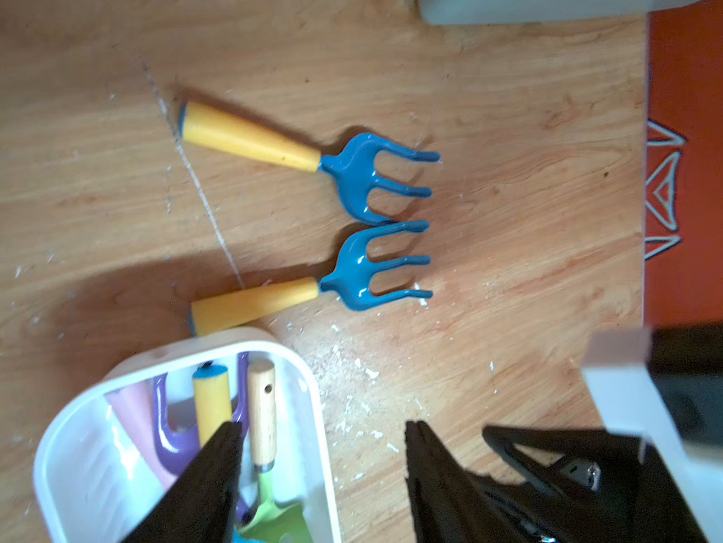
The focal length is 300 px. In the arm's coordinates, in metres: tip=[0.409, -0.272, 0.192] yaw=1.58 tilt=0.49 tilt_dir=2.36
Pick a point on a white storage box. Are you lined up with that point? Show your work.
White storage box: at (78, 460)
Where the gripper would land: (248, 307)
Gap right in the image ~ -0.112 m
Gap up in the image ~ -0.079 m
Image right, in the arm's axes = (cos(yaw), sin(yaw)) = (cos(1.58), sin(1.58)) = (-0.009, 1.000)
Image up, in the arm's axes = (-sin(yaw), cos(yaw)) = (-1.000, -0.009)
Move = gap right * image right + gap up * image up = -0.112 * (-0.009, 1.000) + (-0.079) * (-1.000, -0.009) = (0.080, -0.111) m
Target = tip + move = (0.409, -0.272) + (0.080, -0.111) = (0.489, -0.383) m
Length of the move = sqrt(0.080**2 + (-0.111)**2) = 0.137 m
Lined up (within 0.02 m)? 0.137 >= 0.02, so no
